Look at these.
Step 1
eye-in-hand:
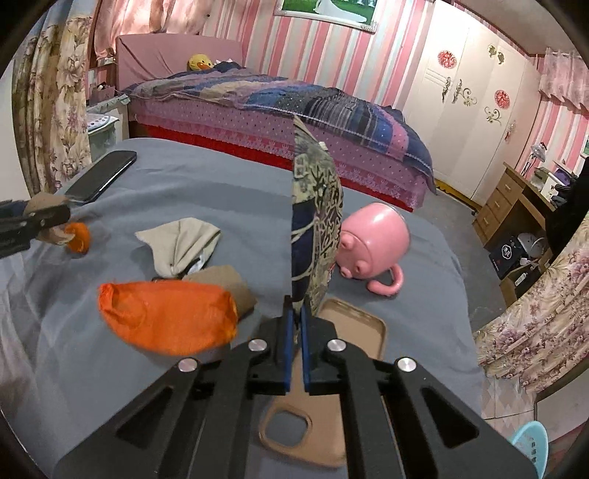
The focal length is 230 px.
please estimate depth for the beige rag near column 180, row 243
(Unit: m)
0.210
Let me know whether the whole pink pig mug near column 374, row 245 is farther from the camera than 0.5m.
nope
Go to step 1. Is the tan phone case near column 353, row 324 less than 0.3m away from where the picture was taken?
yep
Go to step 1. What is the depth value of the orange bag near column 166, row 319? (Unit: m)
0.156
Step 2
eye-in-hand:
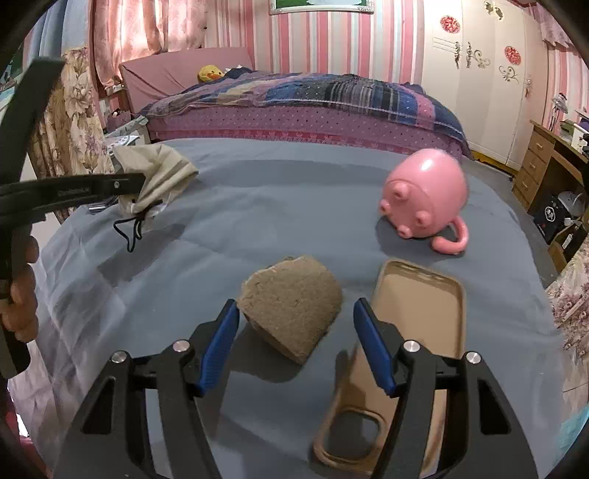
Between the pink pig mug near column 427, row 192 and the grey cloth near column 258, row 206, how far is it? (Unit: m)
0.164
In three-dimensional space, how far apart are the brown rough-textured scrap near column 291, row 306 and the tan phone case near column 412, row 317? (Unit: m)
0.088
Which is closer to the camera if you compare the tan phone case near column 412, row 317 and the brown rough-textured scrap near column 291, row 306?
brown rough-textured scrap
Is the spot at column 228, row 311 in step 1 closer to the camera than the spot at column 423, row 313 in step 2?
nope
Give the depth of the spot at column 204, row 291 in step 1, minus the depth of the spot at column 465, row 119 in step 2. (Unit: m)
-1.390
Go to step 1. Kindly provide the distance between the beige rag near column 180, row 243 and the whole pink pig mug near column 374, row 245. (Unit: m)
0.196
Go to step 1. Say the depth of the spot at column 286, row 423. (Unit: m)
0.131
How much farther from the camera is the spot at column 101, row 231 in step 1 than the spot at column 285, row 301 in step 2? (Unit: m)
0.101
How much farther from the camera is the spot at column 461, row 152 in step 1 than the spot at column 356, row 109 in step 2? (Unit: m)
0.954
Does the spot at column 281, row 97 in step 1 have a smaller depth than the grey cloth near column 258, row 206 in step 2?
nope
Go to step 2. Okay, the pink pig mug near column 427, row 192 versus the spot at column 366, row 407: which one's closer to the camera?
spot at column 366, row 407
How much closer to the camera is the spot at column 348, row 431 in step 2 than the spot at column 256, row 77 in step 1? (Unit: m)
1.742
